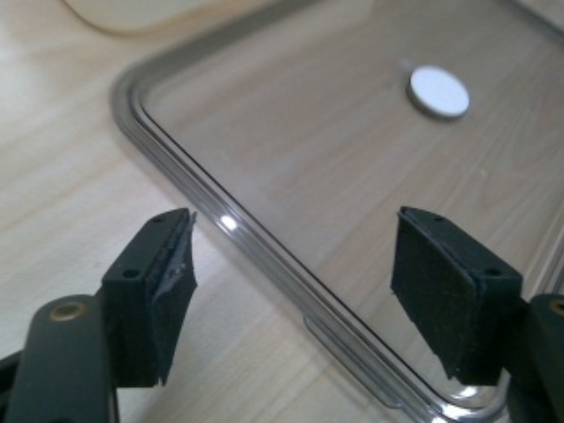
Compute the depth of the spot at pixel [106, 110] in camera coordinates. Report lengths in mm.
The depth is 163 mm.
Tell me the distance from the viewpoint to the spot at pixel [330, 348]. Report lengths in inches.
Looks like 5.7 in.
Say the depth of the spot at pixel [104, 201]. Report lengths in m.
Its depth is about 0.145 m.
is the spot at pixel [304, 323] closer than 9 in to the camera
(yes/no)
Yes.
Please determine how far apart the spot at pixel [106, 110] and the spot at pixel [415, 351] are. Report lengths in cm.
Close to 16.3 cm.
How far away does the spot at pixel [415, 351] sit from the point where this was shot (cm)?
Maybe 15.3 cm.
